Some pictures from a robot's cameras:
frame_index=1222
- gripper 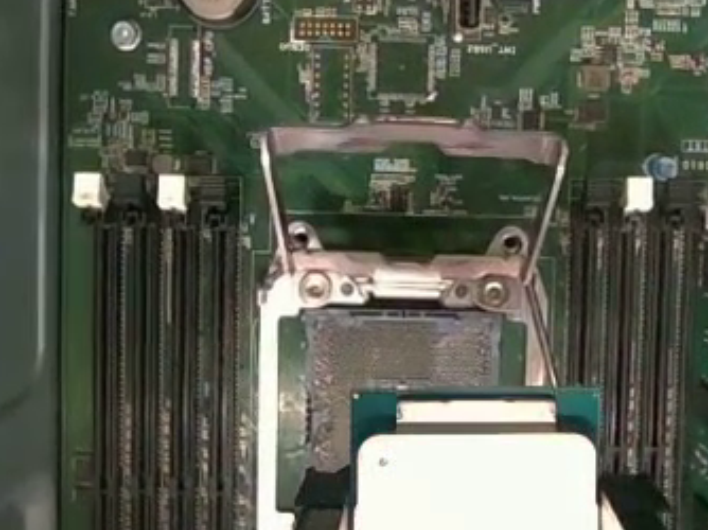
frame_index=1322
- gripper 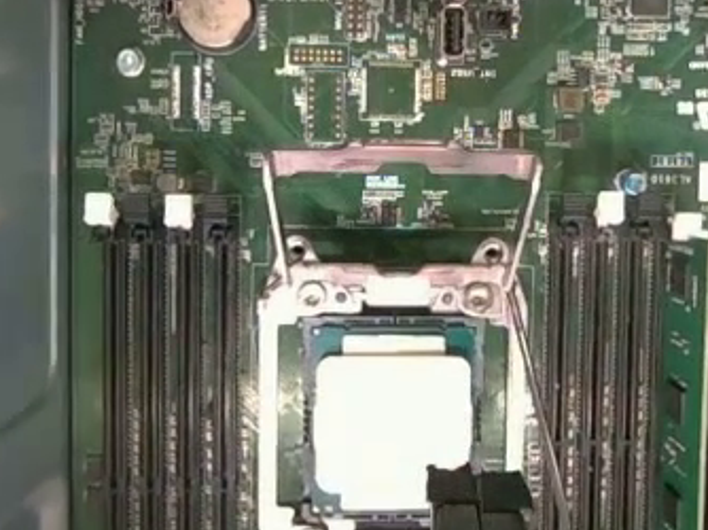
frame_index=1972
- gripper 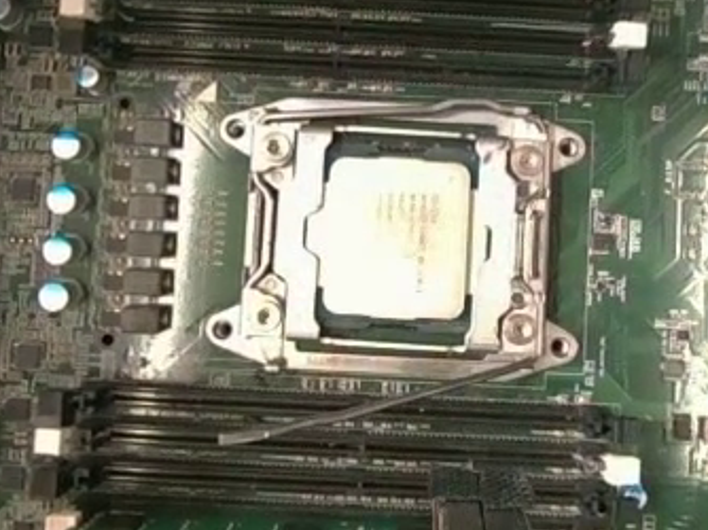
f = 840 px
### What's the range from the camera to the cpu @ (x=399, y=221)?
231 mm.

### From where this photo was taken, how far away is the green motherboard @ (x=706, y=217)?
233 mm.

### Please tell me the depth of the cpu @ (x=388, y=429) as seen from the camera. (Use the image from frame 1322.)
239 mm.

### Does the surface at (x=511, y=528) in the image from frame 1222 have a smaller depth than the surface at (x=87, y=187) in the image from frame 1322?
Yes.

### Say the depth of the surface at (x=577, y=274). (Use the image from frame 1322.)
238 mm.

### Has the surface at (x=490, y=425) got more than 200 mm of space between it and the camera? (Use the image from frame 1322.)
Yes.

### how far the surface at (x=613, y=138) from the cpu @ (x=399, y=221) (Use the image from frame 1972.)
67 mm.

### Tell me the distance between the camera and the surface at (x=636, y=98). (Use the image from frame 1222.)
216 mm.

